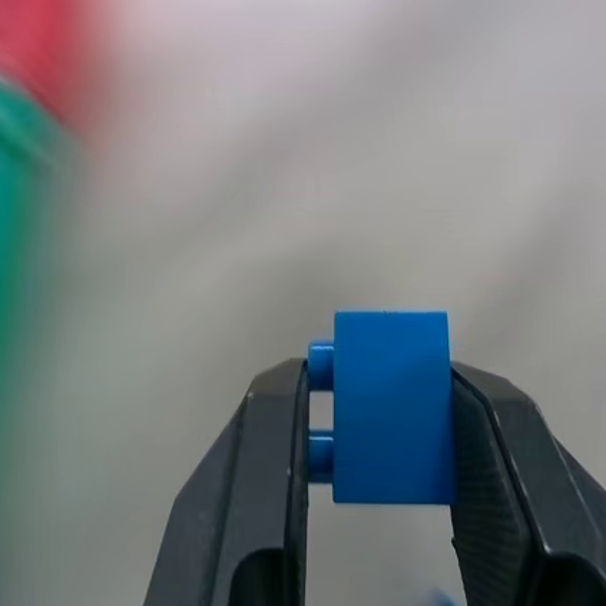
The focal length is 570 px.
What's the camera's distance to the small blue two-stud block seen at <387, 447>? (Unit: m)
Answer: ~0.086 meters
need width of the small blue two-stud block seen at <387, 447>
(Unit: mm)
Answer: ~18 millimeters
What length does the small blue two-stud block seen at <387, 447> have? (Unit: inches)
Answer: ~1.2 inches
